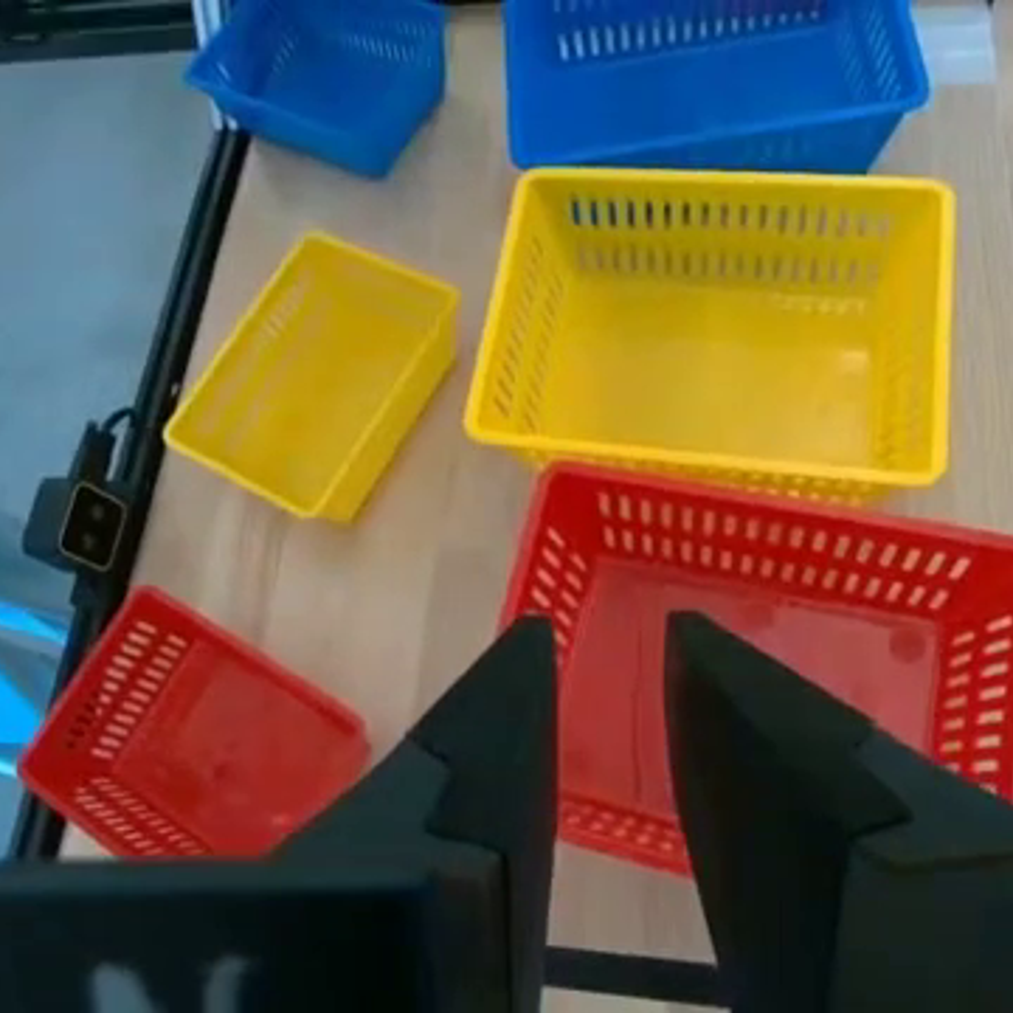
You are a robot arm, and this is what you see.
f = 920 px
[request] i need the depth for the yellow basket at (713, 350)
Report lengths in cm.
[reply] That's 36.7 cm.
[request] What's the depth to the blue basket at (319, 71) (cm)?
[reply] Estimated at 66.6 cm.
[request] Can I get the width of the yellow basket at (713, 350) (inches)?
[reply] Approximately 5.9 in.
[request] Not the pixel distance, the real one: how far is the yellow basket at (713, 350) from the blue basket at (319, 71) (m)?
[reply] I'd say 0.454 m.
